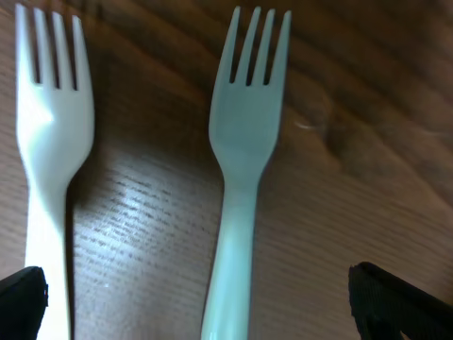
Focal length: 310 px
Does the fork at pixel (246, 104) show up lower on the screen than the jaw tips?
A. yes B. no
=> B
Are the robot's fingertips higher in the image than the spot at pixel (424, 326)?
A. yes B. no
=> A
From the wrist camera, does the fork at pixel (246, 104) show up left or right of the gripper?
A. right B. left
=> A
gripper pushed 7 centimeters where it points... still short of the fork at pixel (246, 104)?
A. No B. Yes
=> A
